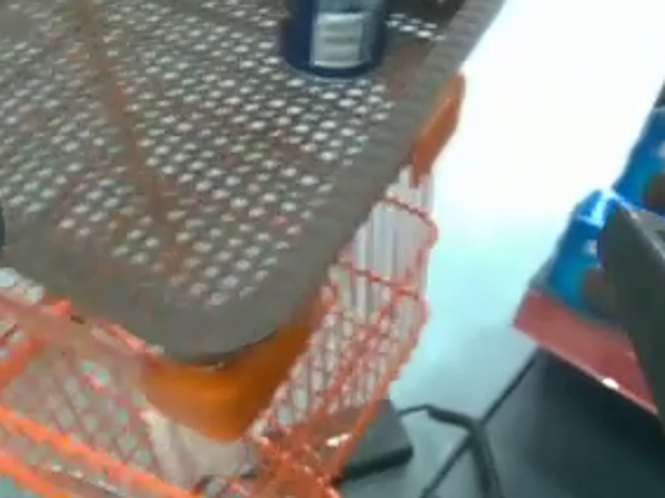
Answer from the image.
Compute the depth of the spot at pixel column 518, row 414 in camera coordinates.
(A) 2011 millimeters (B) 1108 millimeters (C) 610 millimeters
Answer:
B
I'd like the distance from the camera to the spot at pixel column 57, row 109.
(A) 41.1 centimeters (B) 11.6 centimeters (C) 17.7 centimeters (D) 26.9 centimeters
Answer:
A
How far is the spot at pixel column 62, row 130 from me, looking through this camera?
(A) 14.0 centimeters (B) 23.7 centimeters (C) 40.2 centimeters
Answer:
C
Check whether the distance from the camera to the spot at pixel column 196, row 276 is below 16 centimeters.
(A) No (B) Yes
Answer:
A
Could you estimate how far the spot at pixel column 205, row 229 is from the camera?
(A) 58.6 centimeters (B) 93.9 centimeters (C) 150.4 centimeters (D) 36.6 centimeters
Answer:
D
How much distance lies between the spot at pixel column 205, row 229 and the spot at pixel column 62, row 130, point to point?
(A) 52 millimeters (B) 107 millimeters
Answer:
B
